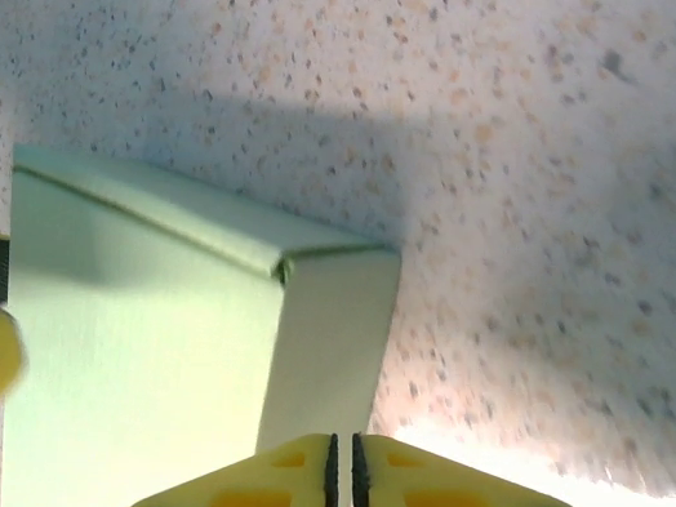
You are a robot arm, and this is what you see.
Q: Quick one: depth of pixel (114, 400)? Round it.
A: I'd estimate 0.13 metres.
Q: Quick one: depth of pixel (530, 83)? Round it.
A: I'd estimate 0.11 metres.
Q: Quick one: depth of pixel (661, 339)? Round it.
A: I'd estimate 0.10 metres.
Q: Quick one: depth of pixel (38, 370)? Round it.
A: I'd estimate 0.15 metres.
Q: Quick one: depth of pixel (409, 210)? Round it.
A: I'd estimate 0.12 metres.
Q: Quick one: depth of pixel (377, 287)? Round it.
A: I'd estimate 0.12 metres.
